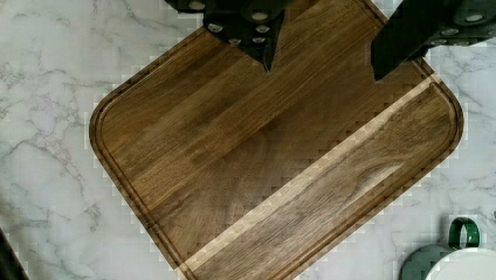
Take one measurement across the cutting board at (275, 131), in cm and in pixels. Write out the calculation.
Real size: about 31.7 cm
Edges: (200, 29), (350, 232)
Size in pixels = sqrt((350 - 200)^2 + (232 - 29)^2) = 252 px
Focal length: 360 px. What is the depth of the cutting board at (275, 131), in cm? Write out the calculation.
Depth = focal length * real size / size in pixels = 360 * 31.7 / 252 = 45.3 cm
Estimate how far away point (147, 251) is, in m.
0.437
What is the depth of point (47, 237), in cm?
44.5
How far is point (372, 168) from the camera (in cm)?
43.4
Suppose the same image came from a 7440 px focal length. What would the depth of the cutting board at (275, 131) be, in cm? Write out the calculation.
Depth = focal length * real size / size in pixels = 7440 * 31.7 / 252 = 935.9 cm
